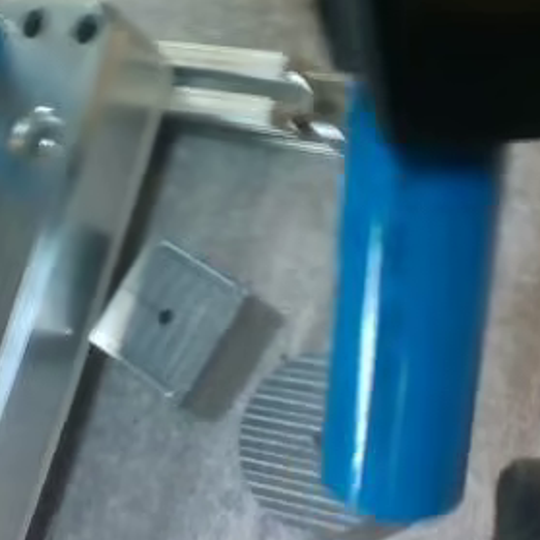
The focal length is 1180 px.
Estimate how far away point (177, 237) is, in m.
0.397
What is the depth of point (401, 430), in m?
0.138
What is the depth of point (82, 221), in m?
0.363
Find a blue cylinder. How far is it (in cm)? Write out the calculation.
Position in the image: (419, 213)
Endpoints: (337, 302), (486, 316)
Size in the image = sqrt((486 - 337)^2 + (316 - 302)^2) = 150 px
Real size: about 1.7 cm
Depth = focal length * real size / size in the image = 1180 * 1.7 / 150 = 13.4 cm
